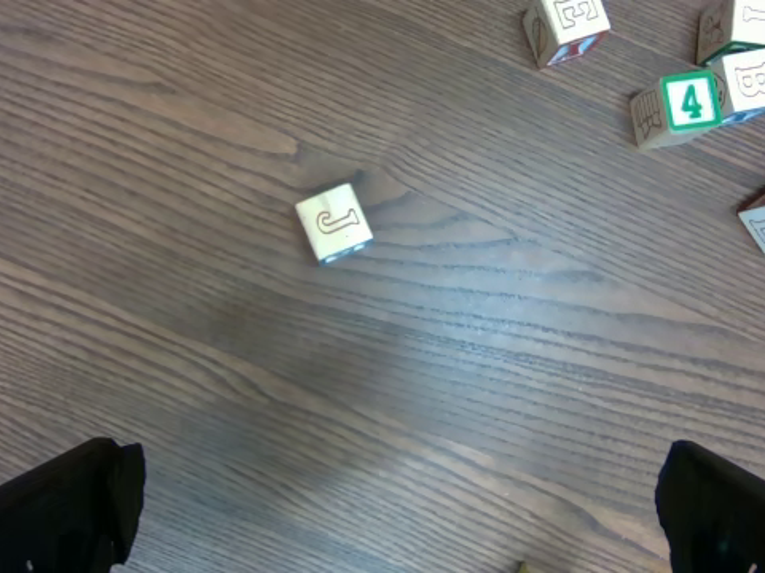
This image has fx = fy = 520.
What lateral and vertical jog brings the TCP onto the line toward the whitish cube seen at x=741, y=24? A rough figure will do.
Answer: Right by 191 mm, up by 78 mm.
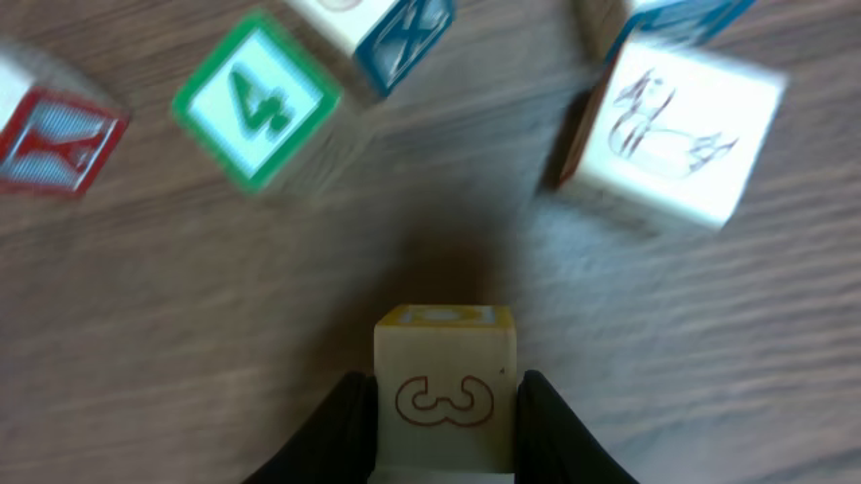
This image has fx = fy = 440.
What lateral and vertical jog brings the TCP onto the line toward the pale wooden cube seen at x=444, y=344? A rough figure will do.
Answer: Right by 3 mm, up by 18 mm.
